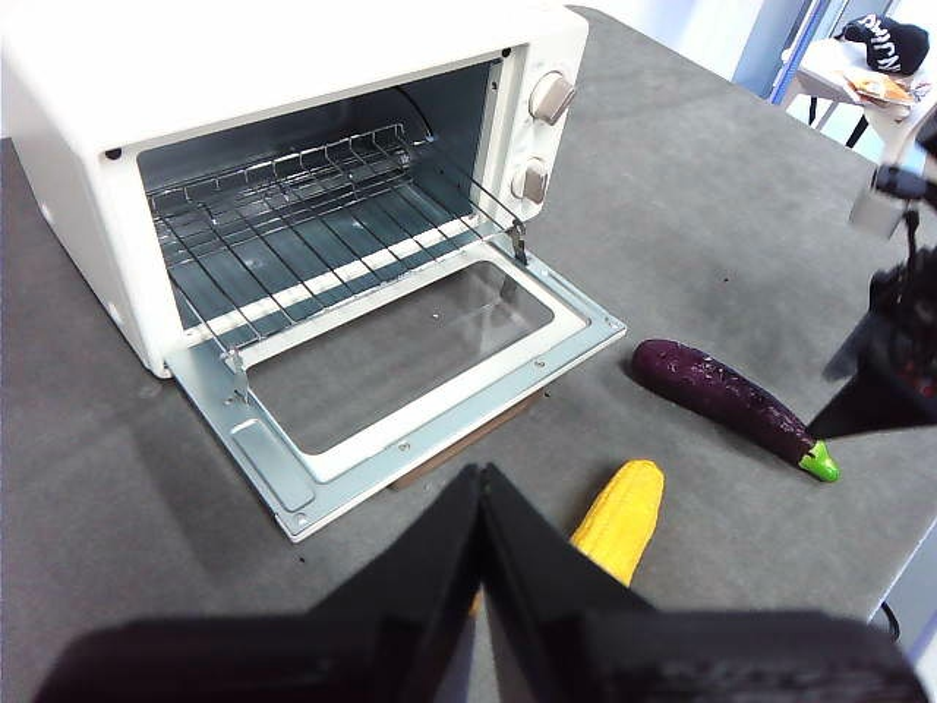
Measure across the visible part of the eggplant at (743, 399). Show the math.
Physical size ≈ 3.8 cm
Opposite edges: (729, 426), (753, 382)
Size in the image = √((753 - 729)² + (426 - 382)²) = 50 px
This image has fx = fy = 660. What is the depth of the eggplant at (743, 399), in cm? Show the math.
Depth = focal length · physical size / size in the image = 660 · 3.8 / 50 = 50.2 cm
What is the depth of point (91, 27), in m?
0.383
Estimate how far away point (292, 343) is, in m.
0.467
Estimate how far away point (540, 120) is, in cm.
52.7
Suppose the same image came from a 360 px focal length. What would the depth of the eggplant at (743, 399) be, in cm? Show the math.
Depth = focal length · physical size / size in the image = 360 · 3.8 / 50 = 27.4 cm
